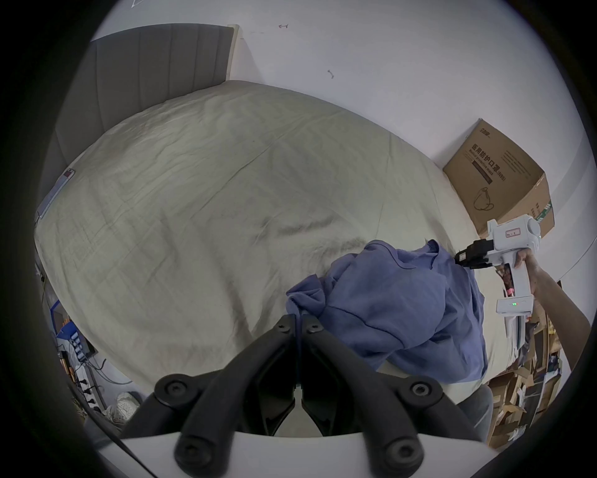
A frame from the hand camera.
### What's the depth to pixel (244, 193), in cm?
24.5

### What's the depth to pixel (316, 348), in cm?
7.0

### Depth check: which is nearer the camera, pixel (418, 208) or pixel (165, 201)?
pixel (165, 201)

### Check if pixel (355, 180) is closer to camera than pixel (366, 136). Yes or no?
Yes.

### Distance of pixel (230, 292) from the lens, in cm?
16.8

